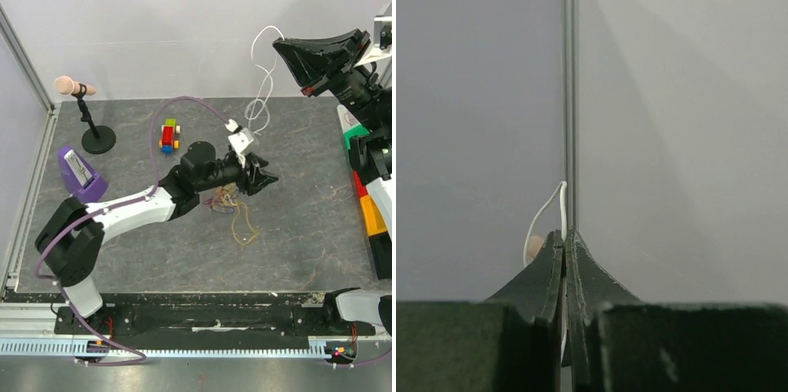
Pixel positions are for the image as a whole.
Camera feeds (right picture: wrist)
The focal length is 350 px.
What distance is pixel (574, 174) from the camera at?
1007 millimeters
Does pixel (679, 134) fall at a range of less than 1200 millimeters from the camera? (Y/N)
Y
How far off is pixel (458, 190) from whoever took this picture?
844 millimeters
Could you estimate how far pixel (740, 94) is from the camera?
576 millimeters
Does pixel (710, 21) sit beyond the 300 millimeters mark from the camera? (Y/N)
Y
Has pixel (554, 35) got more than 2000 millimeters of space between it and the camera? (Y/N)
N
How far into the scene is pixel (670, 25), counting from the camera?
652 millimeters
